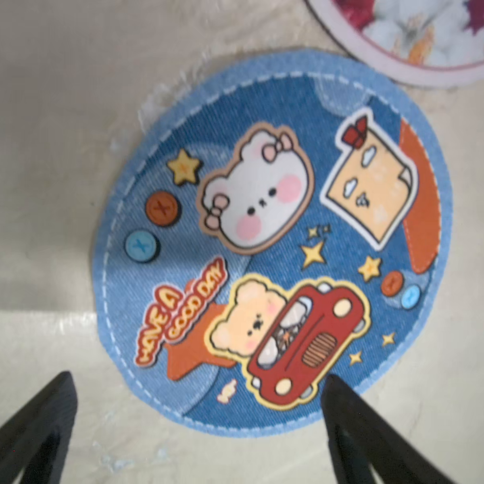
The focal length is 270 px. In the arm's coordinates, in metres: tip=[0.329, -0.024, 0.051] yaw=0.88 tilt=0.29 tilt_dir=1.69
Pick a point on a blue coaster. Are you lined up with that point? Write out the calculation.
Blue coaster: pixel (273, 244)
Where the gripper would land: (196, 329)
Gap right in the picture ≈ 0.036 m
Gap up in the picture ≈ 0.038 m
Picture right, in the arm's axes = (cos(yaw), sin(yaw)) = (cos(0.88), sin(0.88)) = (0.637, 0.771)
Picture up, in the arm's axes = (-sin(yaw), cos(yaw)) = (-0.771, 0.637)
Move = gap right × picture right + gap up × picture up = 0.036 × (0.637, 0.771) + 0.038 × (-0.771, 0.637) = (-0.006, 0.052) m
Goal = tip + move = (0.329, -0.024) + (-0.006, 0.052) = (0.323, 0.028) m
Distance to move = √((-0.006)² + 0.052²) = 0.052 m
Lined up (within 0.02 m)? 0.052 ≥ 0.02, so no
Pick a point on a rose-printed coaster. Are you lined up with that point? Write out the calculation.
Rose-printed coaster: pixel (432, 42)
Where the gripper would land: (196, 329)
Gap right in the picture ≈ 0.098 m
Gap up in the picture ≈ 0.115 m
Picture right, in the arm's axes = (cos(yaw), sin(yaw)) = (cos(0.88), sin(0.88)) = (0.637, 0.771)
Picture up, in the arm's axes = (-sin(yaw), cos(yaw)) = (-0.771, 0.637)
Move = gap right × picture right + gap up × picture up = 0.098 × (0.637, 0.771) + 0.115 × (-0.771, 0.637) = (-0.026, 0.149) m
Goal = tip + move = (0.329, -0.024) + (-0.026, 0.149) = (0.303, 0.125) m
Distance to move = √((-0.026)² + 0.149²) = 0.151 m
Lined up (within 0.02 m)? 0.151 ≥ 0.02, so no
